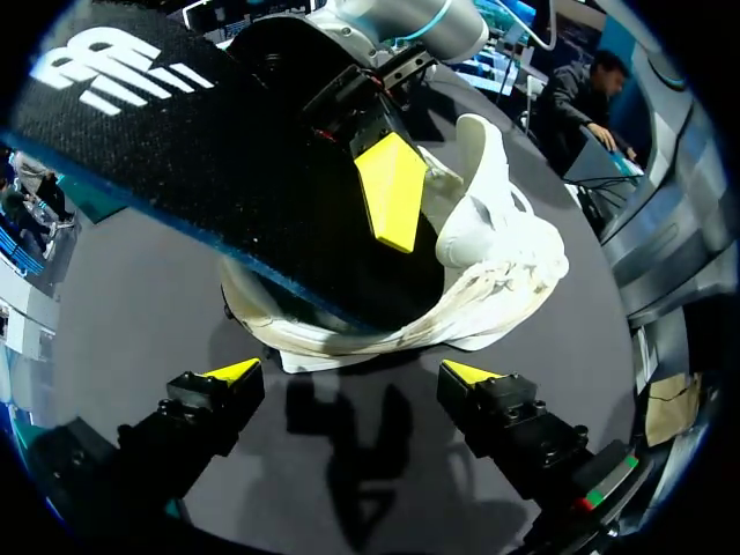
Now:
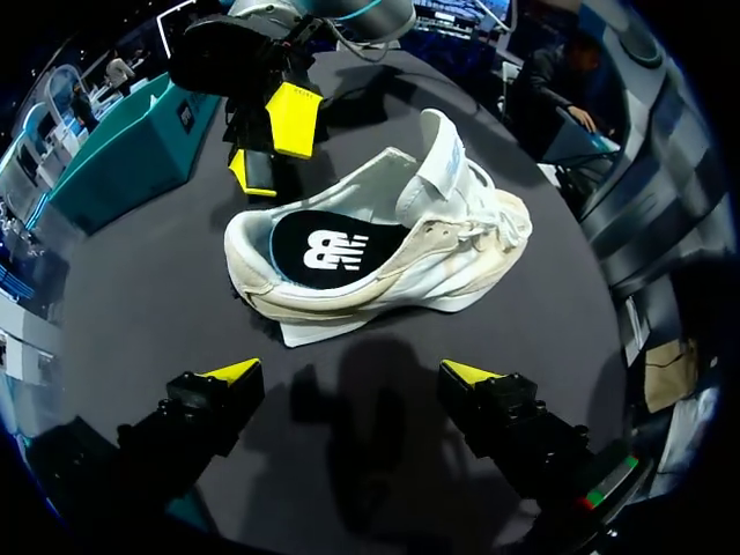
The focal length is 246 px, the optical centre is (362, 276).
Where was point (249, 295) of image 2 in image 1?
[245, 323]
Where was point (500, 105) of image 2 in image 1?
[523, 120]
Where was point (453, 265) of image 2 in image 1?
[485, 302]
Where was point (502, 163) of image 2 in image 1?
[532, 183]
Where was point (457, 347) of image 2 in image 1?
hidden
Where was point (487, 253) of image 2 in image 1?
[520, 289]
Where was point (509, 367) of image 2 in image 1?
hidden
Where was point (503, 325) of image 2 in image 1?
[524, 364]
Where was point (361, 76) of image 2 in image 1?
hidden
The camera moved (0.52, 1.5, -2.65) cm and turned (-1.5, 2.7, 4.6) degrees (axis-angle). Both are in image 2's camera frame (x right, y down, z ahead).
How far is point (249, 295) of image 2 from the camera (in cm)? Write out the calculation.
In image 1: (245, 323)
Lens distortion: too large to triangulate
Estimated depth ≈ 14.2 cm
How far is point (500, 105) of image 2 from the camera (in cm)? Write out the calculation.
In image 1: (523, 120)
Lens distortion: too large to triangulate
Estimated depth ≈ 112.9 cm
